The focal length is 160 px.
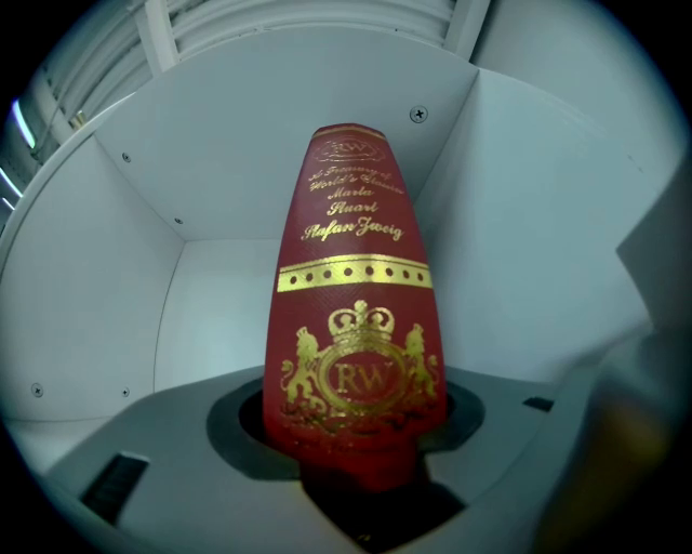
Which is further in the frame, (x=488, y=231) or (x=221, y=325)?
(x=221, y=325)

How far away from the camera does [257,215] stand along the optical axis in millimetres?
188

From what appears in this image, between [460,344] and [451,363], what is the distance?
0.86 inches

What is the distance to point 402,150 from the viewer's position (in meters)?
0.12

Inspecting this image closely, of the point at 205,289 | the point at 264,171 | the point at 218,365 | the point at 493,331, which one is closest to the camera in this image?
the point at 493,331

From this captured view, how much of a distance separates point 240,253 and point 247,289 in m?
0.06

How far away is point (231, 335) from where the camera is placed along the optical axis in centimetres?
17.9

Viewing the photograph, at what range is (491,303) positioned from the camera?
0.09 meters

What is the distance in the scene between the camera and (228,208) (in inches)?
6.70

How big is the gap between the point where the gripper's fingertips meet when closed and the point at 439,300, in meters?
0.10

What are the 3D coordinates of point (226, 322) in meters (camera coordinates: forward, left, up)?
(0.184, 0.160, -0.061)

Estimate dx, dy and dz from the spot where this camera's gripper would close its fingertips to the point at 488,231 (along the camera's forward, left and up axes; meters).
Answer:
(-0.018, -0.092, 0.086)

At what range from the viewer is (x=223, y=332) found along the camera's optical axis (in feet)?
0.59

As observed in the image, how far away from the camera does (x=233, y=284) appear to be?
0.670ft

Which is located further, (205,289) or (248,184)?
(205,289)

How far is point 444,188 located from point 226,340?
30.6 centimetres

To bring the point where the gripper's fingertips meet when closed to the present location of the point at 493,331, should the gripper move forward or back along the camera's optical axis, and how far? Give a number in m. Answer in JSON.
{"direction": "back", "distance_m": 0.024}

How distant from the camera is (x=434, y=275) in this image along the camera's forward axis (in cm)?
16.1

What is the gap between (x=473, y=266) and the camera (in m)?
0.11

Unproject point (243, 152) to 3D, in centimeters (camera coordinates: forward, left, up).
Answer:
(11.2, 9.4, 11.4)

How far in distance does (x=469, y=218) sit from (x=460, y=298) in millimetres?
67

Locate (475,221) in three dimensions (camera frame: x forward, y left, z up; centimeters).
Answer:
(10.4, -9.9, 4.3)

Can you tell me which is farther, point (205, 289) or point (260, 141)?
point (205, 289)

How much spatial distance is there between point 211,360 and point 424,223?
319 millimetres

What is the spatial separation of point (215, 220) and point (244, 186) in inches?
3.36

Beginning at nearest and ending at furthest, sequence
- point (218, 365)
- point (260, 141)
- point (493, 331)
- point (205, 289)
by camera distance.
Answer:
point (493, 331) < point (260, 141) < point (218, 365) < point (205, 289)

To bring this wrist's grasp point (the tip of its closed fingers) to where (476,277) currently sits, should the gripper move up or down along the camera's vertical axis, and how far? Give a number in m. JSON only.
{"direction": "up", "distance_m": 0.053}
